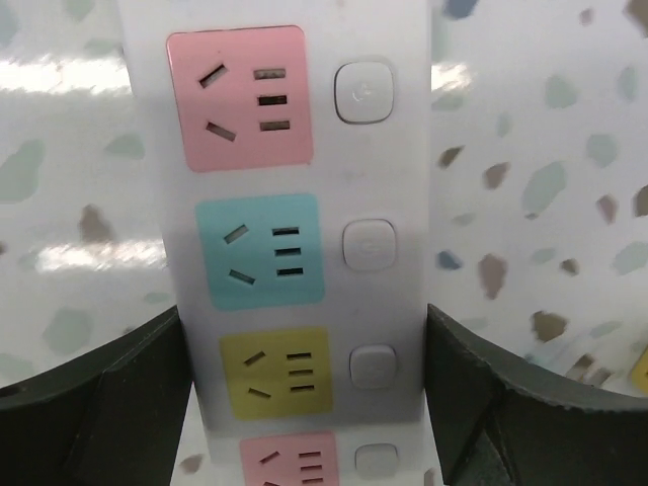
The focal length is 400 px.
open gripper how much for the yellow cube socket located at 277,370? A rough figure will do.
About 3 centimetres.
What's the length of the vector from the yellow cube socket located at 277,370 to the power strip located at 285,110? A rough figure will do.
~7 centimetres
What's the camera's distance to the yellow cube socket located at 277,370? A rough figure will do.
The yellow cube socket located at 277,370 sits about 12 centimetres away.
